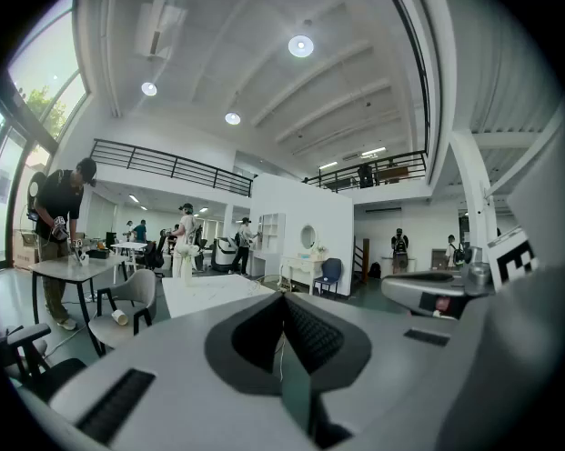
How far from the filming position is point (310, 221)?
3.11 metres

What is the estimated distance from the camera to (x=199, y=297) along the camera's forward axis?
2.173ft

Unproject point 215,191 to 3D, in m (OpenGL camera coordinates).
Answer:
(-2.294, 1.167, -4.323)

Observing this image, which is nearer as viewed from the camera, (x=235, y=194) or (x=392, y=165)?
(x=392, y=165)

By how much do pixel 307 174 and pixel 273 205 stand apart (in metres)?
4.74

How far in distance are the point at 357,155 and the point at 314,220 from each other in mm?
5196

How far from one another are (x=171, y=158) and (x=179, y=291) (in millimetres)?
4800

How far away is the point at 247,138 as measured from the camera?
5.33 metres

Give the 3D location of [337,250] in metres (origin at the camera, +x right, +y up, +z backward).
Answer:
(1.088, -0.492, -2.572)

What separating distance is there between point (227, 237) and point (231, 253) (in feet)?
1.58

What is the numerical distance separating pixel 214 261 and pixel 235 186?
292.1 centimetres

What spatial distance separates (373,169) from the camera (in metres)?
3.75

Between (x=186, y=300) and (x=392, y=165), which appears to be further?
(x=392, y=165)

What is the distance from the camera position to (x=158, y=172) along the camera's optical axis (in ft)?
10.56

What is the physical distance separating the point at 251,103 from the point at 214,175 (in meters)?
3.17

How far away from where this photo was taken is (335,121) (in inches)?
187.17

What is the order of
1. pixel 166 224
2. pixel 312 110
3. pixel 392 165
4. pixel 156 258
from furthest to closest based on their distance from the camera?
pixel 166 224 → pixel 312 110 → pixel 392 165 → pixel 156 258

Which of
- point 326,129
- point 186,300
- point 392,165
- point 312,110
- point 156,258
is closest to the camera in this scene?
point 186,300

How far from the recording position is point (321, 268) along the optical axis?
262.5 cm

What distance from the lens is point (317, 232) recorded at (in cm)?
294.5

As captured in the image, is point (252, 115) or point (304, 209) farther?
point (252, 115)

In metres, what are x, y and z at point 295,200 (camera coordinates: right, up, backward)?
(0.332, 0.652, -3.524)

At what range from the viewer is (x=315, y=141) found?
19.348 feet
